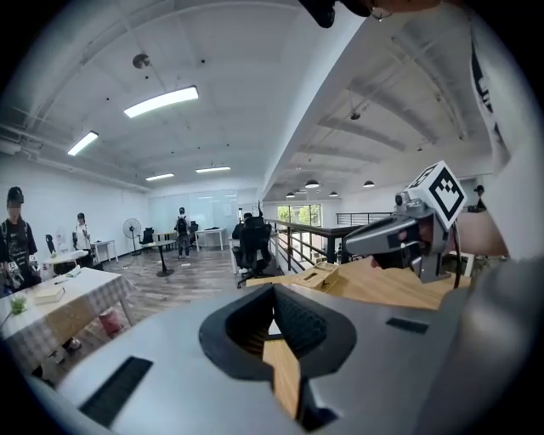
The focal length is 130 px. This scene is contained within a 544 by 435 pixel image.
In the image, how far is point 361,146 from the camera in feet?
15.244

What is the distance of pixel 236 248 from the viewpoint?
88.20 inches

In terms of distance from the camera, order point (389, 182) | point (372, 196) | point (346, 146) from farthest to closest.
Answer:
point (372, 196)
point (389, 182)
point (346, 146)

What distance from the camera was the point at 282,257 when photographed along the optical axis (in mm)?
3056

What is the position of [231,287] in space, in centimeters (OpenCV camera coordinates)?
(-72.2, 123.3, 209.4)

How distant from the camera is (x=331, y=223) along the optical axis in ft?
27.731

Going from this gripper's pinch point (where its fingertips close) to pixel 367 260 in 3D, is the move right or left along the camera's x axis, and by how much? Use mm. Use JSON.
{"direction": "right", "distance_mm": 810}

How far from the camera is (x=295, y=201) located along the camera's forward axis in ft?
25.958

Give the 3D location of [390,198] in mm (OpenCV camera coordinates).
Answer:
(6230, -1091, 5291)

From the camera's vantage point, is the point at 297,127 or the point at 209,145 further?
the point at 209,145

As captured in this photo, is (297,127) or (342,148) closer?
(297,127)

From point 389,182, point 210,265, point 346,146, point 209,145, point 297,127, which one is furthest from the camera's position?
point 389,182

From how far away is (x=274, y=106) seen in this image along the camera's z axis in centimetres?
259.7

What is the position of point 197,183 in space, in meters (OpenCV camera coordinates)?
(-3.348, -1.630, 5.223)

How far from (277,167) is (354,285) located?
2.723 m

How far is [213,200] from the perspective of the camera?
544.9cm

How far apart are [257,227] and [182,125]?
3680 millimetres

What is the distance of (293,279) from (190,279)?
2.674 metres

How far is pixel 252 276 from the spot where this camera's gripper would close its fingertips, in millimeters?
2480

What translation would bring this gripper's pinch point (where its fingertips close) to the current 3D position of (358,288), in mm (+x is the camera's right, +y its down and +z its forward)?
(474, 335, 477)

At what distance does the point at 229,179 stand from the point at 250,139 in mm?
2064

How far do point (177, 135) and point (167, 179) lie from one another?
8.979ft

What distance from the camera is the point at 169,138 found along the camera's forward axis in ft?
10.128

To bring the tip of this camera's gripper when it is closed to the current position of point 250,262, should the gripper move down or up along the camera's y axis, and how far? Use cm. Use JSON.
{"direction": "down", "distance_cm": 64.9}

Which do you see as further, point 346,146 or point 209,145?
point 346,146

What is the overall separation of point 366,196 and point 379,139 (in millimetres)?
3729

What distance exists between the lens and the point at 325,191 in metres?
8.702
